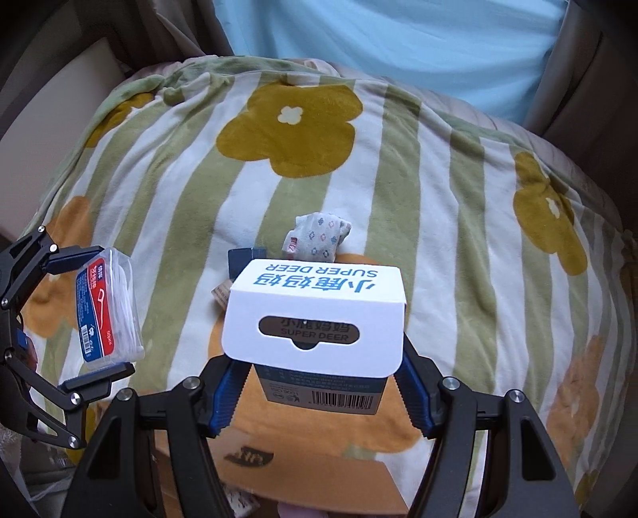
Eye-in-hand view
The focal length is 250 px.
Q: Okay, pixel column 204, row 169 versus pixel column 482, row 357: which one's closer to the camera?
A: pixel column 482, row 357
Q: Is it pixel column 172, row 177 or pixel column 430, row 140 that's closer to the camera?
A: pixel column 172, row 177
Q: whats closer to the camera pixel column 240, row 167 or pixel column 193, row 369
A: pixel column 193, row 369
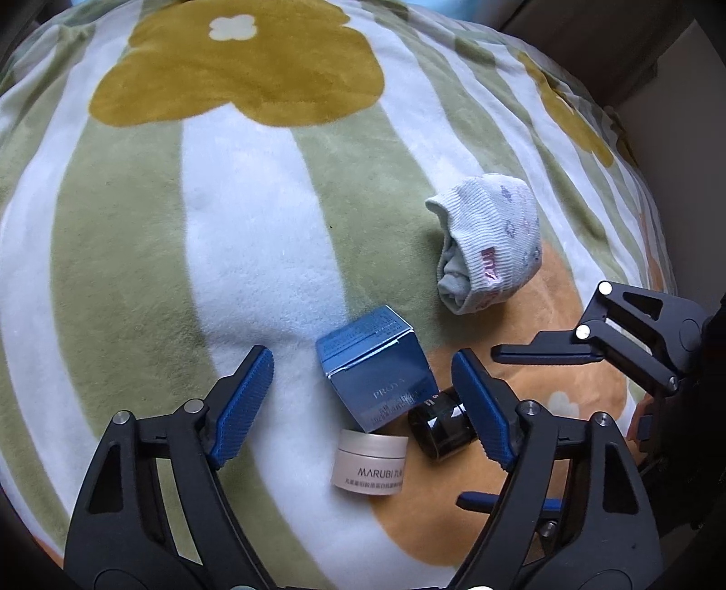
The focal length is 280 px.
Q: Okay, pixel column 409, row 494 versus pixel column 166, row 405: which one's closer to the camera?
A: pixel column 166, row 405
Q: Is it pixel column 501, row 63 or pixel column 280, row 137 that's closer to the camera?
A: pixel column 280, row 137
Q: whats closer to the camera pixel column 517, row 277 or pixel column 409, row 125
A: pixel column 517, row 277
